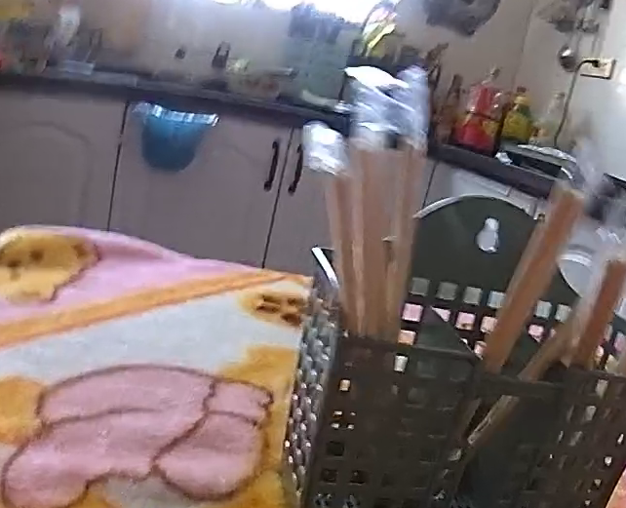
(1) Estimate the distance from the camera to the spot at [437, 120]. [centimeters]
Solution: 199 centimetres.
(2) What is the distance between the camera and the spot at [142, 44] in centimeters?
Solution: 183 centimetres.
(3) What's the range from the camera to the spot at [125, 369] in centimeters?
Solution: 38 centimetres.
